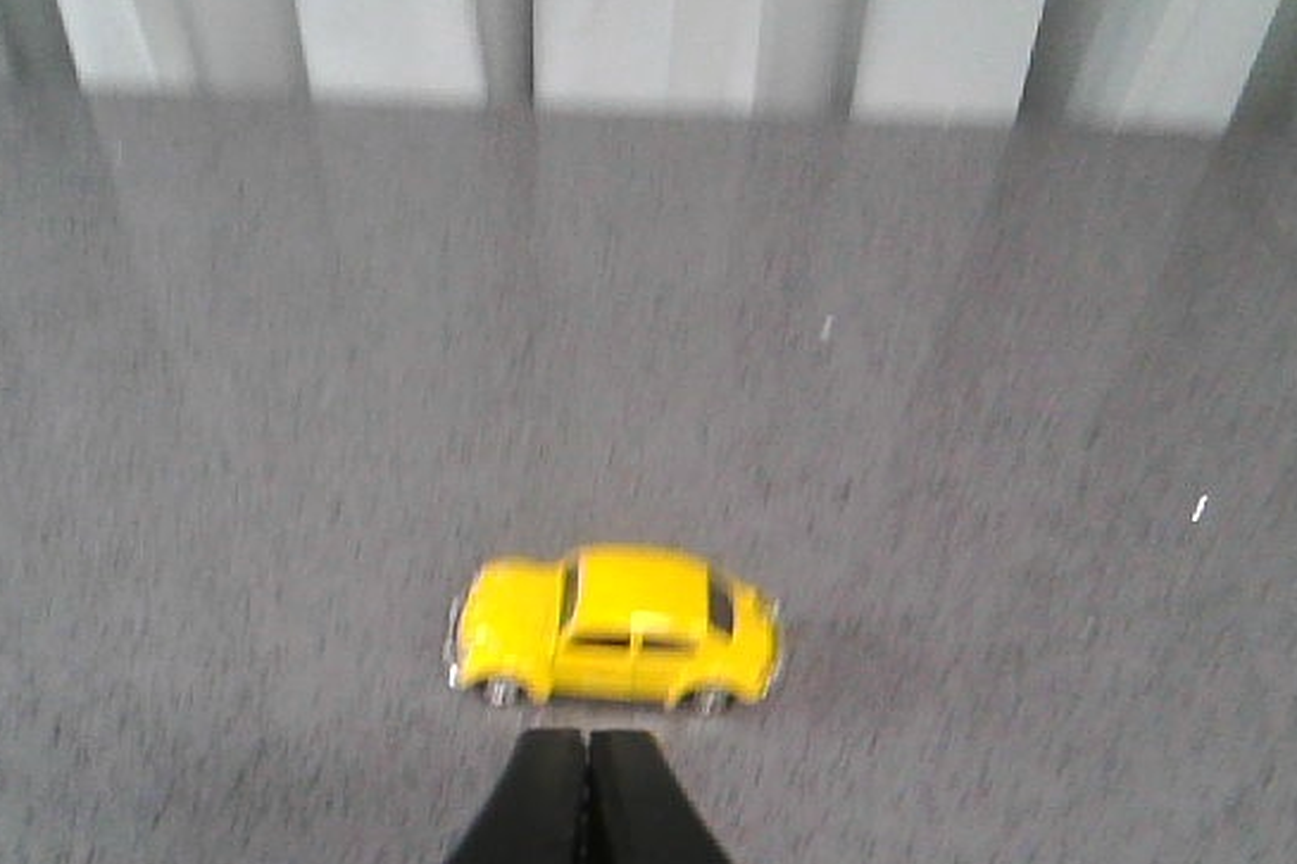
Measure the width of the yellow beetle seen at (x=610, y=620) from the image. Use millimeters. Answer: 52 millimeters
